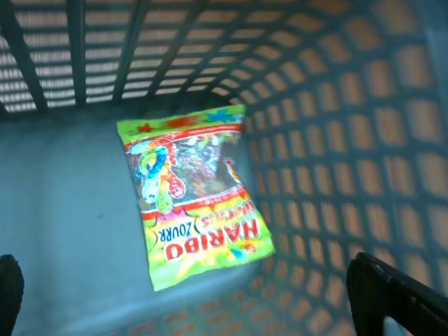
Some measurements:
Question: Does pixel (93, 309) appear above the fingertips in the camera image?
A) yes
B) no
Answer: B

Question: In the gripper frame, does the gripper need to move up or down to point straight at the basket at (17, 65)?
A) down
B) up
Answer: B

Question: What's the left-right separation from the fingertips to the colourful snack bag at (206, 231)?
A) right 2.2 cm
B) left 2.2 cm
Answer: A

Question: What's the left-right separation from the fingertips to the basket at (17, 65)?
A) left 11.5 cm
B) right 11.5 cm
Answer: A

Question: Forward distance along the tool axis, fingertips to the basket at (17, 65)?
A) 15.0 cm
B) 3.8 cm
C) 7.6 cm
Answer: A

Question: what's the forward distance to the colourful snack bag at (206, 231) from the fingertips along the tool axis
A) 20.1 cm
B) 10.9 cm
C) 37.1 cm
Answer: A

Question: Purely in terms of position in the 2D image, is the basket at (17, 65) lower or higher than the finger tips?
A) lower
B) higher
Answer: B

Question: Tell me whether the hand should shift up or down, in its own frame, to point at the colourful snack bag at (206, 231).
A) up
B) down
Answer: B

